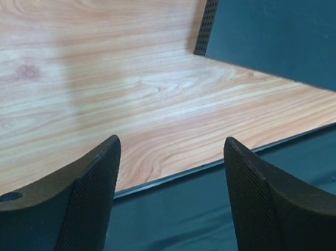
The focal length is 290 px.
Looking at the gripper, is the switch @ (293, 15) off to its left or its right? right
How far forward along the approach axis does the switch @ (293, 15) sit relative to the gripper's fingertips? 5.0 in
